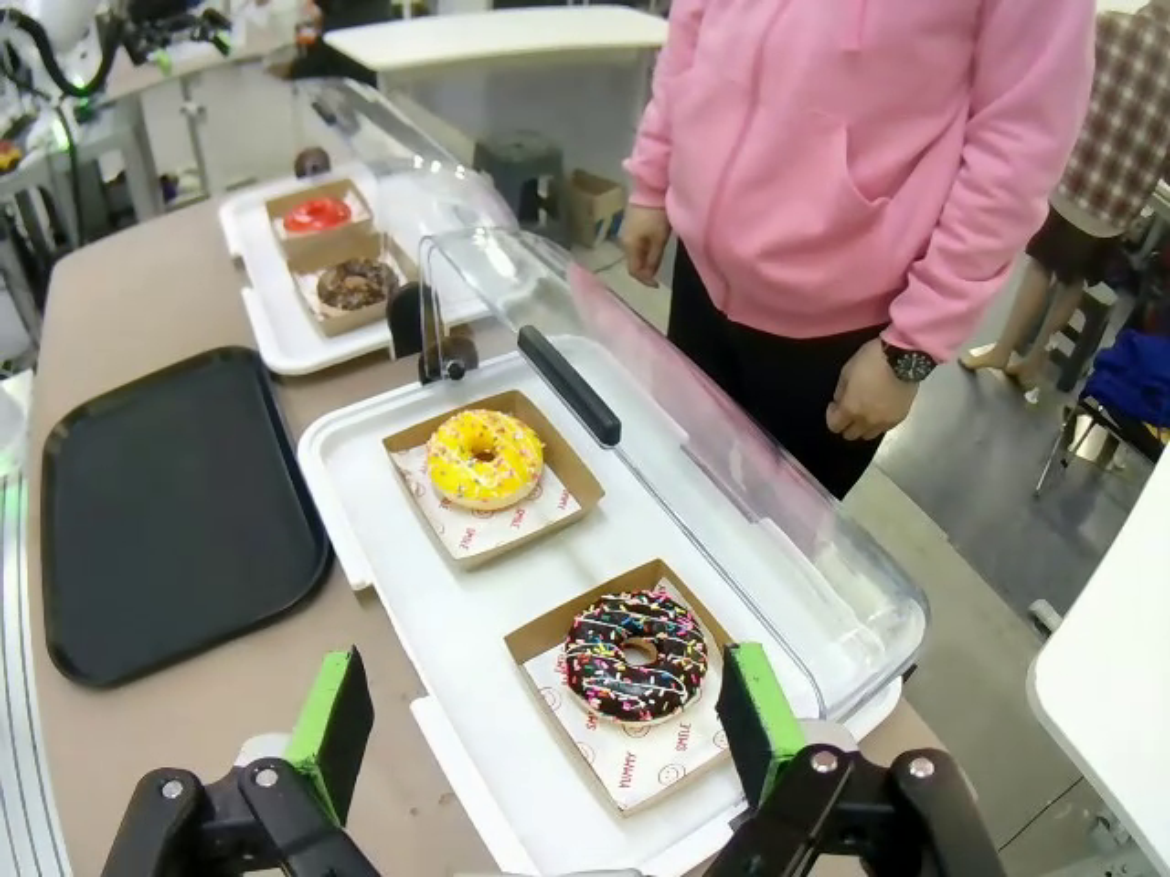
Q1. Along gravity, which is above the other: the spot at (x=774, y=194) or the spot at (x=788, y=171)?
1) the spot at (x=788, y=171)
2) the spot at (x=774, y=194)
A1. 1

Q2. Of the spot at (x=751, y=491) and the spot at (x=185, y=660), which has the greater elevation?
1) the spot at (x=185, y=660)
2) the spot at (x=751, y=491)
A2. 2

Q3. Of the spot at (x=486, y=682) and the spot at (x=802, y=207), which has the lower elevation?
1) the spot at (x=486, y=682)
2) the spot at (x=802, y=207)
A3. 1

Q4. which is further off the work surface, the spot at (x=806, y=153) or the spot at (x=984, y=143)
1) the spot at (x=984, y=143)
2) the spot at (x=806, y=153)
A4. 1

